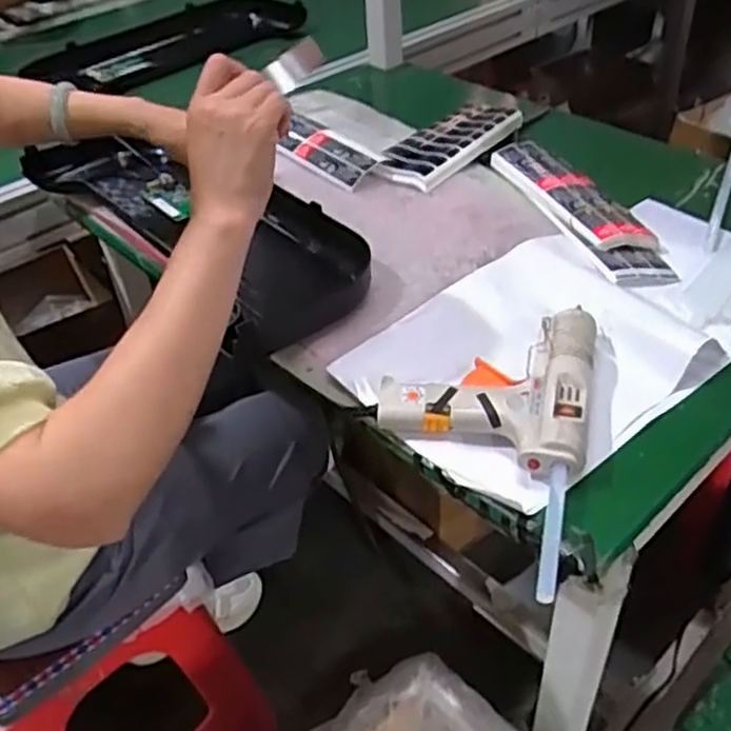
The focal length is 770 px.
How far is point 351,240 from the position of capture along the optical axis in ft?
2.499

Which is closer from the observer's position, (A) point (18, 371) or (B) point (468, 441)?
(A) point (18, 371)

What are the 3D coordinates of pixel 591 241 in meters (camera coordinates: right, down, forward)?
(0.227, -0.124, 0.775)

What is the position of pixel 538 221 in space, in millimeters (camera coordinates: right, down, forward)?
(184, -152, 817)

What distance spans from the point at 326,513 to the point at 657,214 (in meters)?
0.903

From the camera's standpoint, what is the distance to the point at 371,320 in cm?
71.5

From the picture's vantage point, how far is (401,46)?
125.8cm

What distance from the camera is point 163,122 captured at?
869mm

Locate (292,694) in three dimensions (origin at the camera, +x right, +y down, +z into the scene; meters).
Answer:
(-0.133, 0.597, 1.397)

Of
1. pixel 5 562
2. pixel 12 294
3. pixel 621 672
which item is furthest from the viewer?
pixel 12 294

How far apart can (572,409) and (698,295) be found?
0.741 ft

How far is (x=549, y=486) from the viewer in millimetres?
563

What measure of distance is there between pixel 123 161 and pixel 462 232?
480 mm

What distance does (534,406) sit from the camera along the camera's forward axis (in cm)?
59.0

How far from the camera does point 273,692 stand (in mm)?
1393

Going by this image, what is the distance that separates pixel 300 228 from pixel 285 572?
2.787 feet

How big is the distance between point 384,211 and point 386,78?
1.435ft

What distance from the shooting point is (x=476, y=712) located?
760 mm

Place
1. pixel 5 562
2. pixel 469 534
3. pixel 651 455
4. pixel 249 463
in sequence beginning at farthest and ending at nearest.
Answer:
pixel 469 534 → pixel 249 463 → pixel 5 562 → pixel 651 455

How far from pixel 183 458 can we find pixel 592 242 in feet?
1.685

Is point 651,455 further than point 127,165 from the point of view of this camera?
No

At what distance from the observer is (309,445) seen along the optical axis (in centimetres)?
97.0

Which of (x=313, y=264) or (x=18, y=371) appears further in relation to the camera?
(x=313, y=264)
